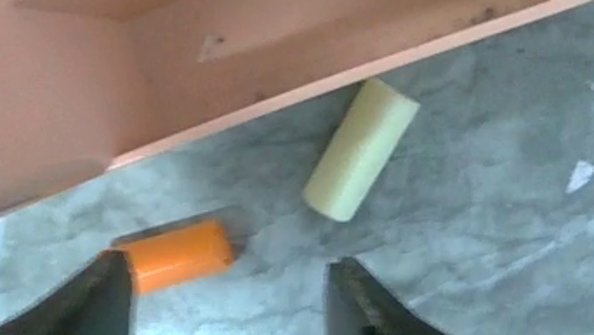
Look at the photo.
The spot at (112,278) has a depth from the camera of 13.5 cm.
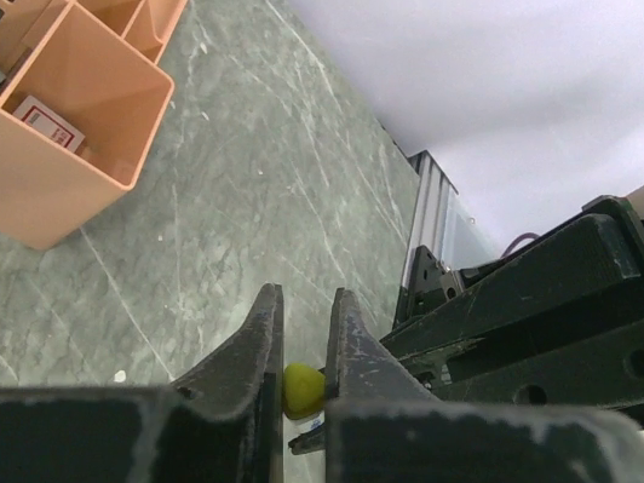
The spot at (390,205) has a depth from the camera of 63.7 cm.
